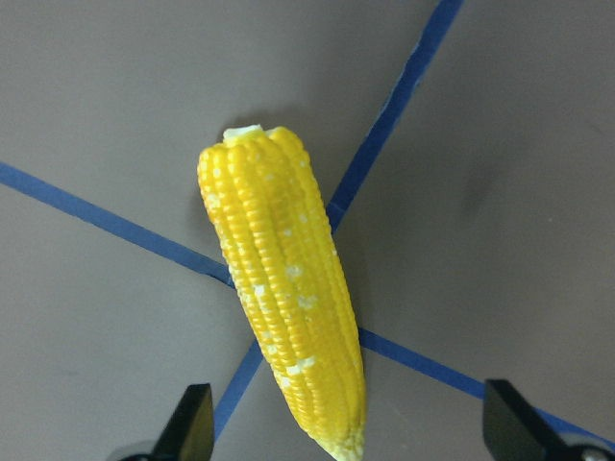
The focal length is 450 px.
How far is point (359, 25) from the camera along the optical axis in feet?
0.594

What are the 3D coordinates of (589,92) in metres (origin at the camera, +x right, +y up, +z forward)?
(0.118, 0.059, 0.187)

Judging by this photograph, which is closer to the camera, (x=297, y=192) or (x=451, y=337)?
(x=297, y=192)

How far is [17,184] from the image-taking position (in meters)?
0.199

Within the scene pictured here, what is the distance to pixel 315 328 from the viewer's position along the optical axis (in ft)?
0.607

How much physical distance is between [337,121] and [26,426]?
225 millimetres

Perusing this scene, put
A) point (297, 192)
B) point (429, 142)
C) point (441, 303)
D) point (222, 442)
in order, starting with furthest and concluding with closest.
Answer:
point (222, 442)
point (441, 303)
point (429, 142)
point (297, 192)

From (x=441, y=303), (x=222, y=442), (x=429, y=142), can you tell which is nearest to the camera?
(x=429, y=142)

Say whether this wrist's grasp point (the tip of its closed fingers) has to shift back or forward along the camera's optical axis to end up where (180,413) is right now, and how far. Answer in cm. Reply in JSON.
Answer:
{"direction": "back", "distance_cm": 3.5}

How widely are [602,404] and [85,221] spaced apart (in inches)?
10.87

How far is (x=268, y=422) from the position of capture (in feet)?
0.783

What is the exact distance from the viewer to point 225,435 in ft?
0.792

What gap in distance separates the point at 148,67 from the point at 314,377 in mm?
149

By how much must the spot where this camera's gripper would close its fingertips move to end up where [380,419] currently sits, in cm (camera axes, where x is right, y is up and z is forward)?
(2.4, -4.1, 7.4)

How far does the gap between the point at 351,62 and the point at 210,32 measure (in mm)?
59

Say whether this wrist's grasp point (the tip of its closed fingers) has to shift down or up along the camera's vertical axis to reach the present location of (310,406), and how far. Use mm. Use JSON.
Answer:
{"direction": "down", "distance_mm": 20}

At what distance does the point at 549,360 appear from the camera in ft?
0.738

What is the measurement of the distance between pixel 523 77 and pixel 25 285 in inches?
9.59

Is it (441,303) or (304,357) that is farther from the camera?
(441,303)

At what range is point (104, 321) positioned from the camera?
0.719 feet

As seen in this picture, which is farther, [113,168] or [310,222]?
[113,168]

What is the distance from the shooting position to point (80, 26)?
181 millimetres

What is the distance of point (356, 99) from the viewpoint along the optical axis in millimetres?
191

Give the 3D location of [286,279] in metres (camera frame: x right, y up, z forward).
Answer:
(-0.009, -0.018, 0.176)

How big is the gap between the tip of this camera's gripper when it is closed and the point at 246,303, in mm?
54

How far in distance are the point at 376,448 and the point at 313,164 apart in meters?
0.155

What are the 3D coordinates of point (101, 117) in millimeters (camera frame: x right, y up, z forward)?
(-90, 49, 192)
